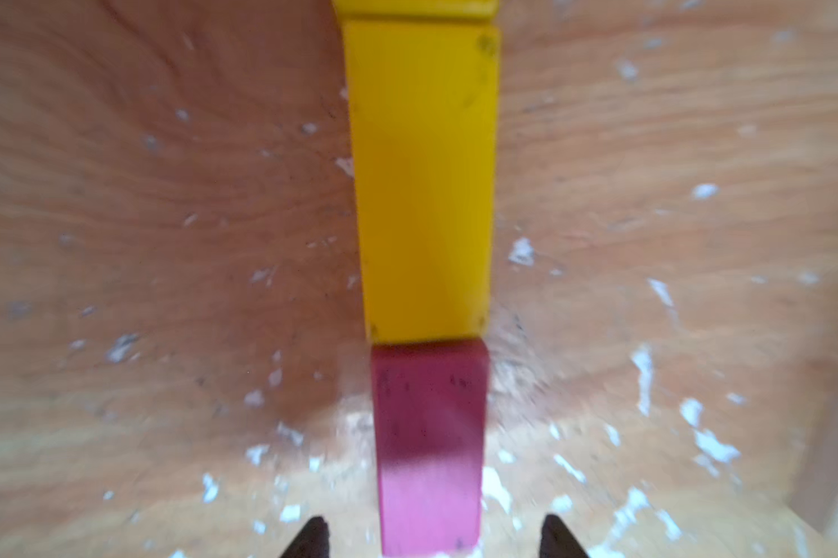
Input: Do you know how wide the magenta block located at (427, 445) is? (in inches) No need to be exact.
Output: 1in.
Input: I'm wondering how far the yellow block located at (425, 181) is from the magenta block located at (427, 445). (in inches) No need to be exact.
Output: 2in.
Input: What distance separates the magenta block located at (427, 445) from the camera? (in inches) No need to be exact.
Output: 4in.
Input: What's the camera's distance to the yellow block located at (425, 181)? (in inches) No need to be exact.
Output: 3in.
